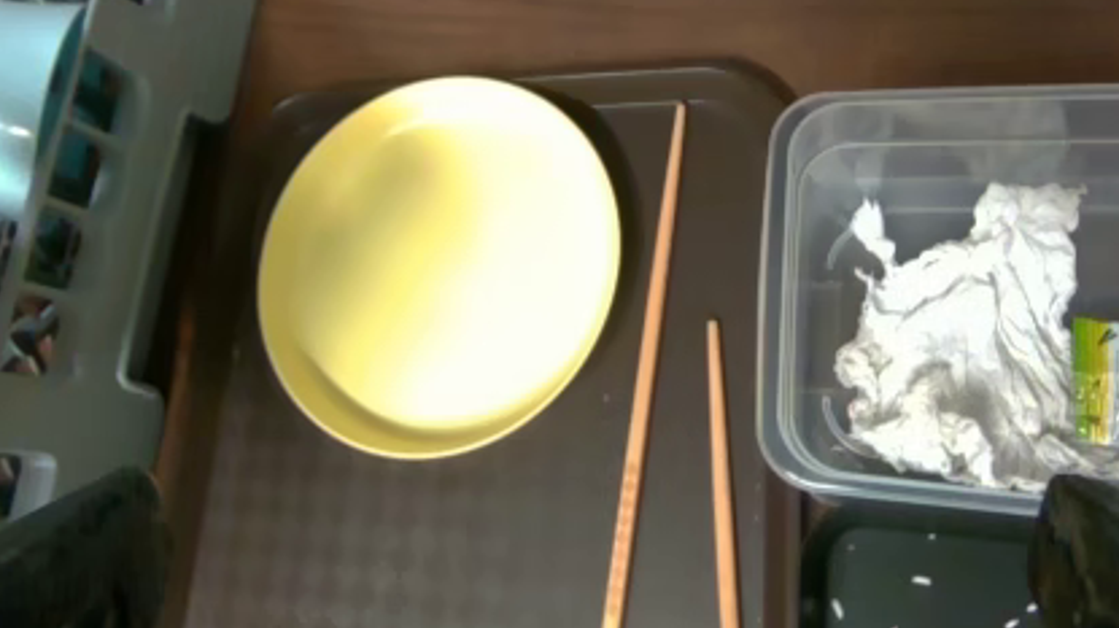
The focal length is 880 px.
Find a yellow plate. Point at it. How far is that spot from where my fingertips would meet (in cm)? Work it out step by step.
Where the fingertips would meet: at (586, 549), depth ~ 9.5 cm
Yellow plate: at (443, 230), depth ~ 43.6 cm
Ahead = object depth - fingertip depth = 43.6 - 9.5 = 34.1 cm
Right of the fingertips ~ -7.2 cm
Down from the fingertips ~ -3.4 cm
Straight-line distance = sqrt(ahead**2 + right**2 + down**2) = sqrt(34.1**2 + (-7.2)**2 + (-3.4)**2) = 35.0 cm
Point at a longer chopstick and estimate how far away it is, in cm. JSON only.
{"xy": [678, 141], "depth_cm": 41.4}
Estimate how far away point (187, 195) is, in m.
0.48
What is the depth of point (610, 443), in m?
0.38
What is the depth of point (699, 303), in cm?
39.1
